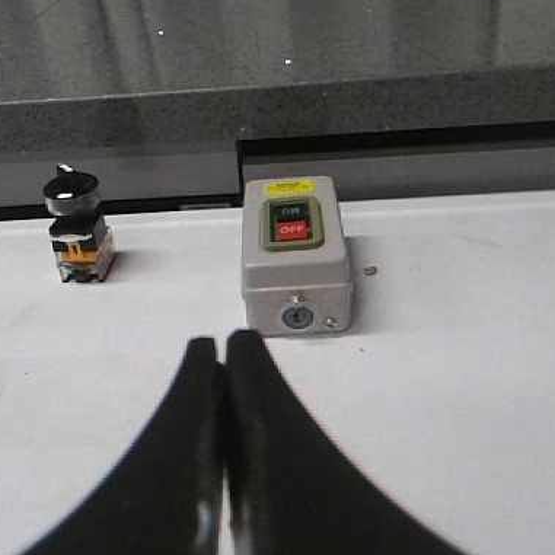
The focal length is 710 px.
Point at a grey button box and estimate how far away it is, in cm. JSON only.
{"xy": [294, 258], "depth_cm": 37.3}
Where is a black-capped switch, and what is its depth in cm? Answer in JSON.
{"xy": [79, 229], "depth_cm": 44.2}
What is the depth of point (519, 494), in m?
0.29
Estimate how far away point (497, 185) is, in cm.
50.4
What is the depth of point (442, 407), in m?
0.33
